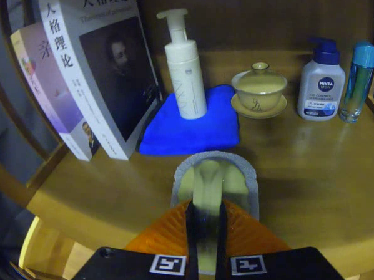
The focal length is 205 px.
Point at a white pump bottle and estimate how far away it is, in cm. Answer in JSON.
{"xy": [186, 72], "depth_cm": 26.1}
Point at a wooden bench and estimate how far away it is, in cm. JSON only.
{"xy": [325, 181], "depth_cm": 20.5}
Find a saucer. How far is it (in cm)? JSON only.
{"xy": [260, 115], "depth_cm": 29.2}
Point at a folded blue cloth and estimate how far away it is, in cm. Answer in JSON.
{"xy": [206, 133], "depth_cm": 27.0}
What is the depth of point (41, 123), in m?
0.243
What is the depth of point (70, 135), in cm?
23.7
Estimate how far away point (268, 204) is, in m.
0.195
